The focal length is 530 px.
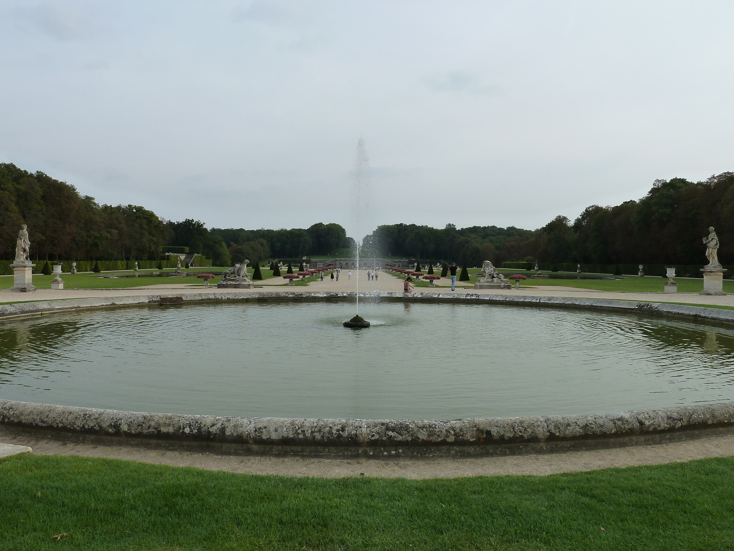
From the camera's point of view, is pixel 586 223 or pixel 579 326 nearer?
pixel 579 326

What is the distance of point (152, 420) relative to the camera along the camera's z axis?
531cm

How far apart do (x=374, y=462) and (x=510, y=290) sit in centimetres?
2557

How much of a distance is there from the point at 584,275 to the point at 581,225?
23.6m

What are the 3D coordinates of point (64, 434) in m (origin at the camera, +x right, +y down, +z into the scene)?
(-3.19, 1.68, 5.53)

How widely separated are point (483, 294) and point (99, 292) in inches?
721

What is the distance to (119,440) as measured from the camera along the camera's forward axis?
535 centimetres

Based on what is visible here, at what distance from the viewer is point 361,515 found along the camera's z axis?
3.62 metres

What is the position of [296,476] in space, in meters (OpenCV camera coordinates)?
(-0.58, 1.67, 4.39)

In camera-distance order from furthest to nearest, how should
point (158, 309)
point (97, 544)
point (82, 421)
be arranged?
point (158, 309) > point (82, 421) > point (97, 544)

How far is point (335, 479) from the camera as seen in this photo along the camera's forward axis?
431 centimetres

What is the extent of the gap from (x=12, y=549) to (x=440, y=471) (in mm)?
3227

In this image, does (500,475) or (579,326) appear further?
(579,326)

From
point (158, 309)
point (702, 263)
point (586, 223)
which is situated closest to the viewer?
point (158, 309)

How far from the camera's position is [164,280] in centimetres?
4090

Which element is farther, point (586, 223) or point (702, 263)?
point (586, 223)

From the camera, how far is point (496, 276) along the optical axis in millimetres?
31153

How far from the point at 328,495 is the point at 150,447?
90.5 inches

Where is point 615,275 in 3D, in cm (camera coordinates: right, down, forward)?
(2643, 5, 5738)

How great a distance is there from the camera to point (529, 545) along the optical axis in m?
3.31

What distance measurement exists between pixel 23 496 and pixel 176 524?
1.25 metres

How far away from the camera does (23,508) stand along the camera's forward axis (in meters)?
3.61

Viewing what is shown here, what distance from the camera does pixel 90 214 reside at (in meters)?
73.7
